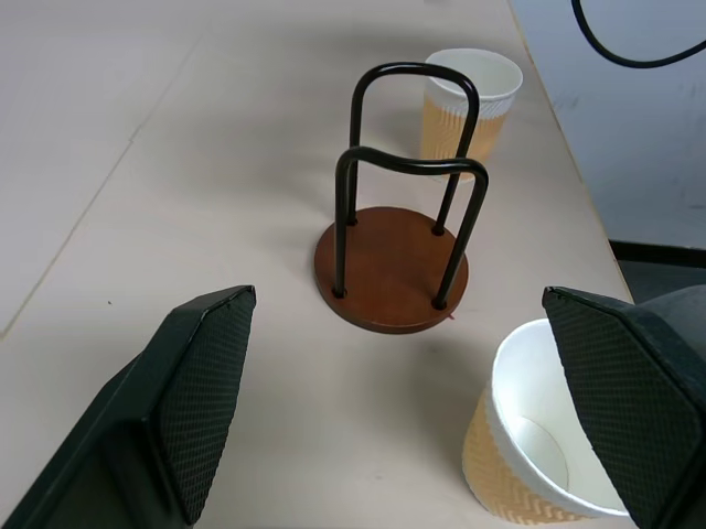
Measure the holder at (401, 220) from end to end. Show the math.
Physical size ~ 15.4 cm
Edge pixels: (375, 331), (439, 66)
Size in the image = sqrt((439 - 375)**2 + (331 - 66)**2) = 273 px
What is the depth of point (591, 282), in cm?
30.0
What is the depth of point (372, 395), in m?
0.244
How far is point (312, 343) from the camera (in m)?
0.264
